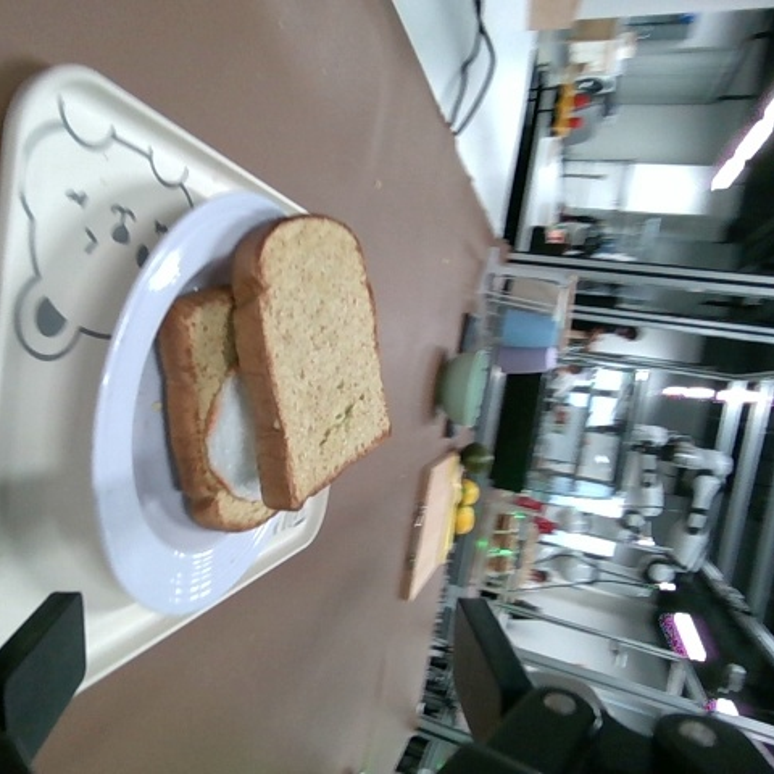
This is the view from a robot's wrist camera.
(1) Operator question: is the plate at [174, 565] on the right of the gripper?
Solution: Nope.
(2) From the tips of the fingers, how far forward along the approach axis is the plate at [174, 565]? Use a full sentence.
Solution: Projected onto the approach axis, the distance from the fingertips to the plate at [174, 565] comes to 17.2 centimeters.
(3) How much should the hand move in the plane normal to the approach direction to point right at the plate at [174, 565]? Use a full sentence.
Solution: Aligning the claw with the plate at [174, 565] in the gripper's own frame takes 6.4 centimeters left and 4.6 centimeters down.
